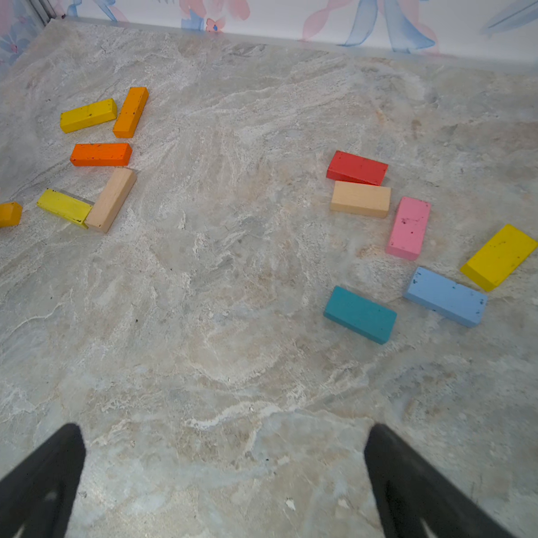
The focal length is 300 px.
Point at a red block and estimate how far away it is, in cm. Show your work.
Pixel: (355, 169)
Edges: (330, 163), (383, 178)
Span in the image = √((383 - 330)² + (178 - 163)²) = 55 px
Physical span ≈ 6.1 cm
Distance from the camera = focal length · physical span / span in the image = 300 · 6.1 / 55 = 33.3 cm
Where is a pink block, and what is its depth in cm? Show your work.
Pixel: (412, 215)
Edges: (401, 257), (418, 199)
Span in the image = √((418 - 401)² + (257 - 199)²) = 60 px
Physical span ≈ 6.5 cm
Distance from the camera = focal length · physical span / span in the image = 300 · 6.5 / 60 = 32.5 cm
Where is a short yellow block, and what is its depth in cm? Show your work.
Pixel: (507, 249)
Edges: (474, 281), (524, 233)
Span in the image = √((524 - 474)² + (281 - 233)²) = 69 px
Physical span ≈ 6.7 cm
Distance from the camera = focal length · physical span / span in the image = 300 · 6.7 / 69 = 29.1 cm
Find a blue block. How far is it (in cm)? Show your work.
Pixel: (352, 310)
Edges: (353, 330), (368, 300)
Span in the image = √((368 - 353)² + (330 - 300)²) = 34 px
Physical span ≈ 3.2 cm
Distance from the camera = focal length · physical span / span in the image = 300 · 3.2 / 34 = 28.2 cm
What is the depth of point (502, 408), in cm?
25.4
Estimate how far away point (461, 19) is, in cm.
39.4
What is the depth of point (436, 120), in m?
0.376
